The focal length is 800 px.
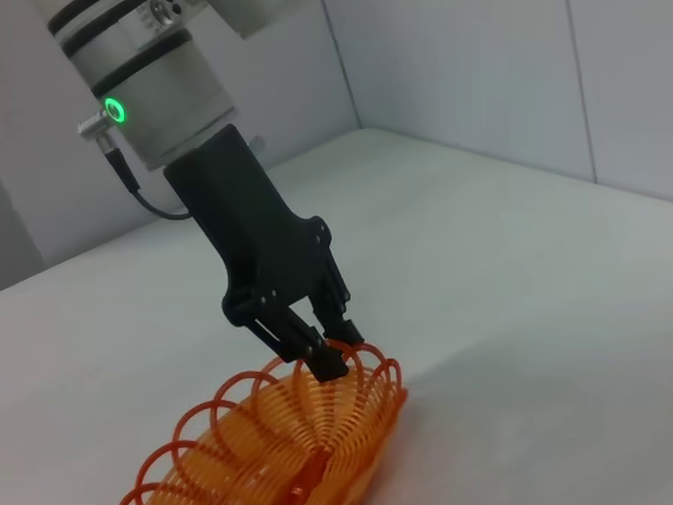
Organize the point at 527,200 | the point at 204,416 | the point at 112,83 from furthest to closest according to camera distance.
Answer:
1. the point at 527,200
2. the point at 204,416
3. the point at 112,83

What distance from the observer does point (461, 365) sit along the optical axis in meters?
0.513

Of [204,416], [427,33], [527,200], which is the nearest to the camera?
[204,416]

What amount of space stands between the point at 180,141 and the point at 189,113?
0.57 inches

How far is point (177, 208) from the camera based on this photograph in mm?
990

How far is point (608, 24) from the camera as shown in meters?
0.598

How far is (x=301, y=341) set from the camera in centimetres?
44.0

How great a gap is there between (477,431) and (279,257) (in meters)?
0.151

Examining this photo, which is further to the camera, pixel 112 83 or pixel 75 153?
pixel 75 153

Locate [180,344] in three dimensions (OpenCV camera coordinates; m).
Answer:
(-0.127, 0.075, 0.660)

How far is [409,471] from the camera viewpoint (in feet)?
1.445

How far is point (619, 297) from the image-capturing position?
527 millimetres

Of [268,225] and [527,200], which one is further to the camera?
[527,200]

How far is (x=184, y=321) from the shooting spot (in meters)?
0.697

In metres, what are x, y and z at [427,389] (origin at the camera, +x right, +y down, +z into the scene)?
(0.057, 0.086, 0.502)

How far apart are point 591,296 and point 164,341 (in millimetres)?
345

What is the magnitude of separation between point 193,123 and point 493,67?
1.384 ft

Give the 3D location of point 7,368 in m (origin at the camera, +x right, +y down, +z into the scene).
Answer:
(-0.289, 0.102, 0.722)

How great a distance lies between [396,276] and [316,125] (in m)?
0.438

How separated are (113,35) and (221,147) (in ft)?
0.230

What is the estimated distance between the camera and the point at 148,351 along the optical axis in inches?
26.31

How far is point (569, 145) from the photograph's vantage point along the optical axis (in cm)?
69.9

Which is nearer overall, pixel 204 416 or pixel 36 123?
pixel 204 416
